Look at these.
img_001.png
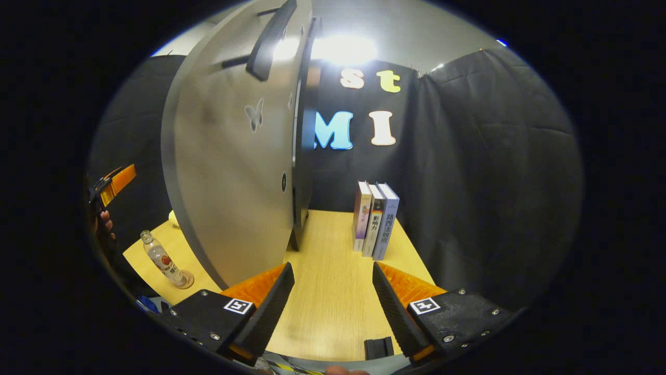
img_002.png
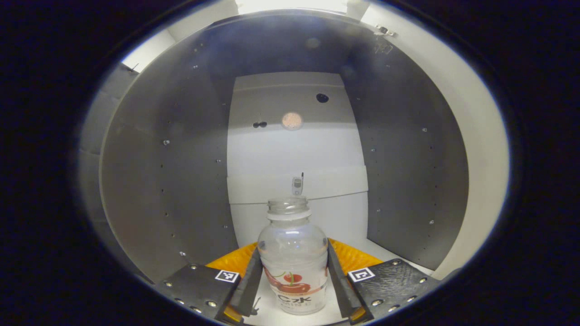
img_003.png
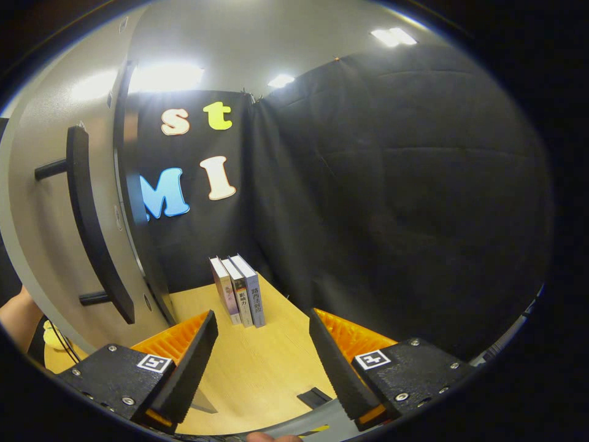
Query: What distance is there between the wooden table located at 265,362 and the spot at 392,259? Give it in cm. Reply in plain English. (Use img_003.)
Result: About 59.9 cm.
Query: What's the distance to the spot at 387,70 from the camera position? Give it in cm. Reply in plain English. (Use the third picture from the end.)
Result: 97.1 cm, roughly.
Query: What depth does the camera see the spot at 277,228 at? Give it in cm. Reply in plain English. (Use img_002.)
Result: 10.0 cm, roughly.
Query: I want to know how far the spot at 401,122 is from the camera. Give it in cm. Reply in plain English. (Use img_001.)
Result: About 97.2 cm.
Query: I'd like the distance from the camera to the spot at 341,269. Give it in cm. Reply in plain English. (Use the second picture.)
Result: I'd estimate 7.2 cm.
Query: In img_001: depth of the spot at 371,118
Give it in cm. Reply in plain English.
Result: 96.7 cm.
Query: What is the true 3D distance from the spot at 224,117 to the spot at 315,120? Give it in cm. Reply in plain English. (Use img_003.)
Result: Just about 66.1 cm.
